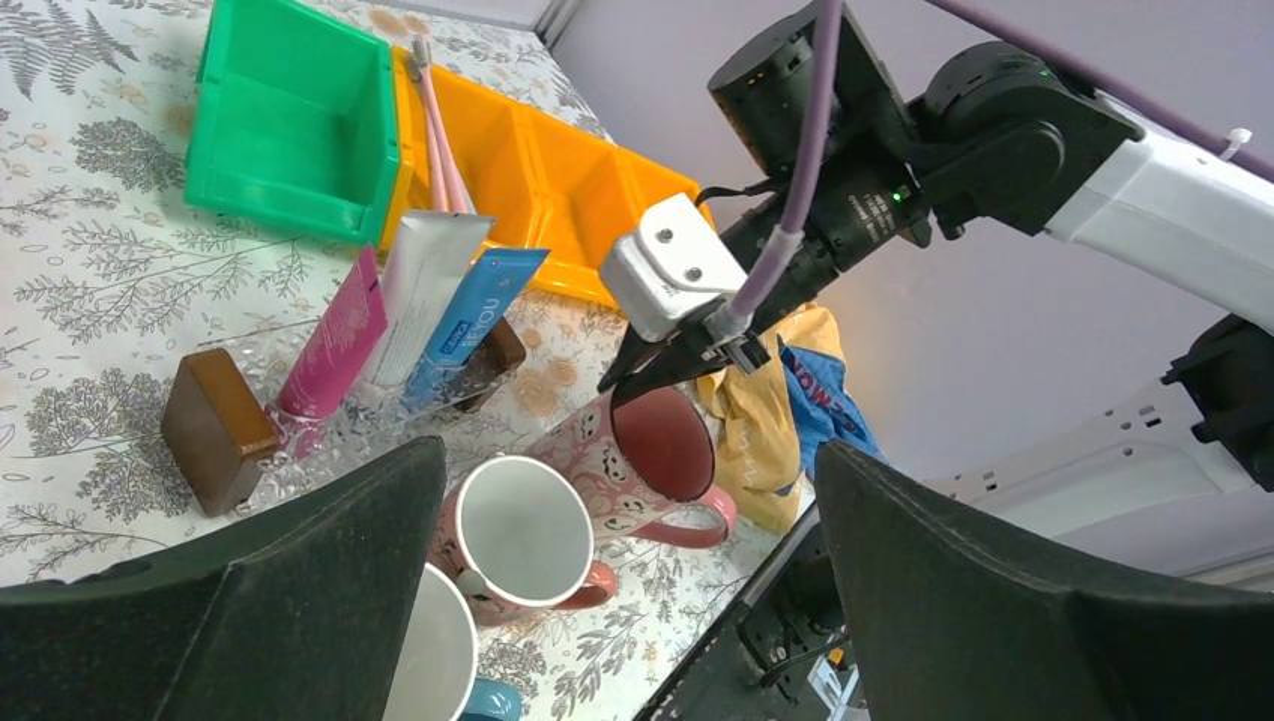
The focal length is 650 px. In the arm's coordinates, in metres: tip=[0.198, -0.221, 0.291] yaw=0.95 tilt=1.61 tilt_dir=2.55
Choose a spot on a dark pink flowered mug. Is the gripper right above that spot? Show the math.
Dark pink flowered mug: at (634, 481)
Going straight down, the gripper lands at: (296, 715)
Gap right in the image ≈ 0.112 m
Gap up in the image ≈ 0.112 m
Image right, in the arm's axes = (cos(yaw), sin(yaw)) = (cos(0.95), sin(0.95)) = (0.582, 0.813)
Image up, in the arm's axes = (-sin(yaw), cos(yaw)) = (-0.813, 0.582)
Move = gap right · image right + gap up · image up = 0.112 · (0.582, 0.813) + 0.112 · (-0.813, 0.582) = (-0.026, 0.156) m
Goal = tip + move = (0.198, -0.221) + (-0.026, 0.156) = (0.172, -0.065) m
Distance to move = √((-0.026)² + 0.156²) = 0.158 m
Lined up (within 0.02 m)? 0.158 ≥ 0.02, so no
